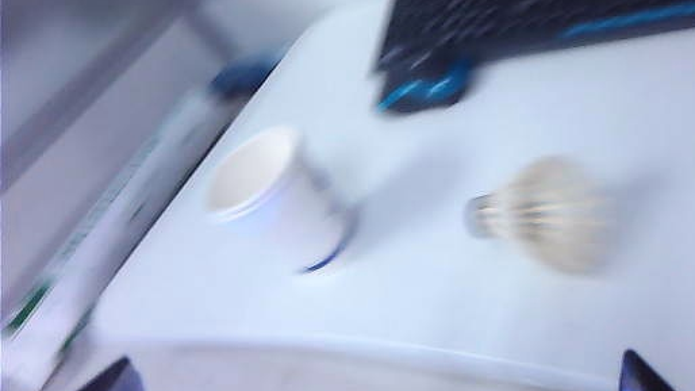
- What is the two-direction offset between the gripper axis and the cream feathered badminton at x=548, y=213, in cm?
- Right 6.7 cm, down 14.8 cm
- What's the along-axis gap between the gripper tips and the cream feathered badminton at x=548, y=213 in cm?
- 21.4 cm
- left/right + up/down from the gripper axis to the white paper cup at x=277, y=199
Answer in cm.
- Left 9.7 cm, down 15.8 cm
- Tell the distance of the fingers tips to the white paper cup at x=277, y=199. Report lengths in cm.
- 30.0 cm
